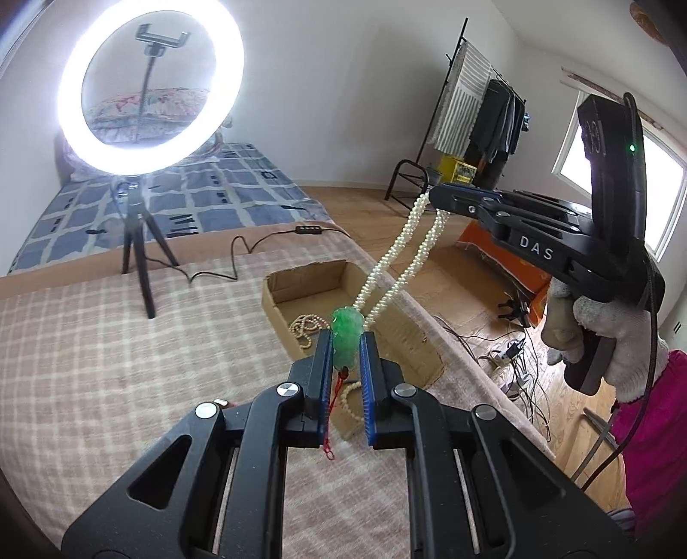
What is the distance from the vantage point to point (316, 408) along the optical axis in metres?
0.072

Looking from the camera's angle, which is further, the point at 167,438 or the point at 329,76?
the point at 329,76

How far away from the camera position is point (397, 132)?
194.4cm

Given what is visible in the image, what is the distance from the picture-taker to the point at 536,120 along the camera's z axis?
2099 millimetres

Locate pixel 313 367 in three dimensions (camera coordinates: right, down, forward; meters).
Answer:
(-0.011, 0.034, 0.090)

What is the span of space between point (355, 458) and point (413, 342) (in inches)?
7.75

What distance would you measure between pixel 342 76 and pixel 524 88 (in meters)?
2.372

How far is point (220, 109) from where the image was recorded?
10.49 inches

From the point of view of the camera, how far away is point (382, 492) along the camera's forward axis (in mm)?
227

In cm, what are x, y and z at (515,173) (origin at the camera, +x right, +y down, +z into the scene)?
(202.1, -115.4, 248.9)

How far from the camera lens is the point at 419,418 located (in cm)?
6.3

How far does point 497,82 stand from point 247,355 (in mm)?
2560

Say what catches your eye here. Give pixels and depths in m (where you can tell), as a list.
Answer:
- green pendant [347, 333]: 0.117 m
- pearl necklace [414, 266]
- tripod [138, 250]: 0.308 m
- pink sleeve [653, 439]
- bead string [303, 329]
- red cord [338, 388]

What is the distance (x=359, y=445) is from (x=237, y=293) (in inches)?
12.10

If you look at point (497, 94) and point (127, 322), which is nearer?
point (127, 322)

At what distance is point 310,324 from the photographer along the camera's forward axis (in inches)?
16.15

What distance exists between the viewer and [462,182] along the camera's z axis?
2072 mm
